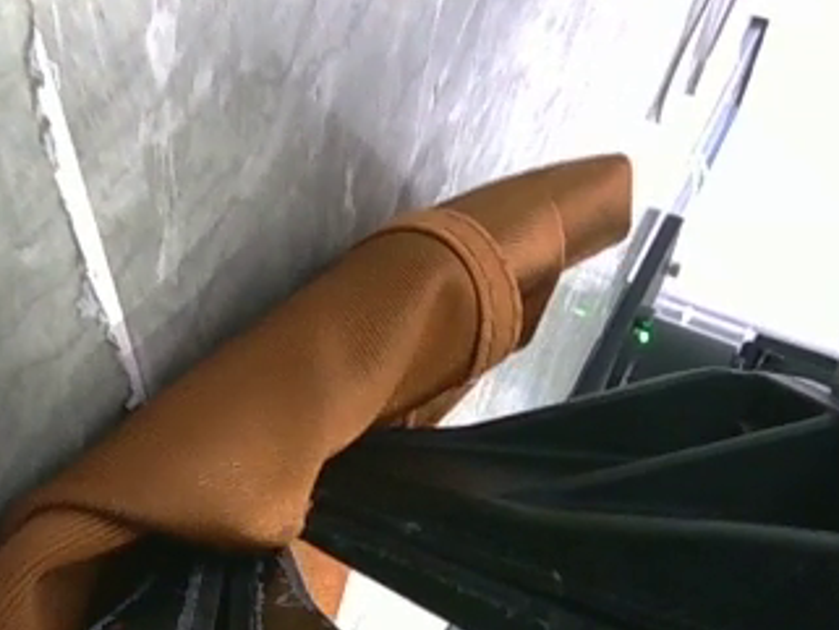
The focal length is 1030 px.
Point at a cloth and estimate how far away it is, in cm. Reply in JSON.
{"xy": [382, 341], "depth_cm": 13.6}
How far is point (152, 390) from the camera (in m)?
0.129
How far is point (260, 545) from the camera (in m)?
0.119
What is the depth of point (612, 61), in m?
0.302
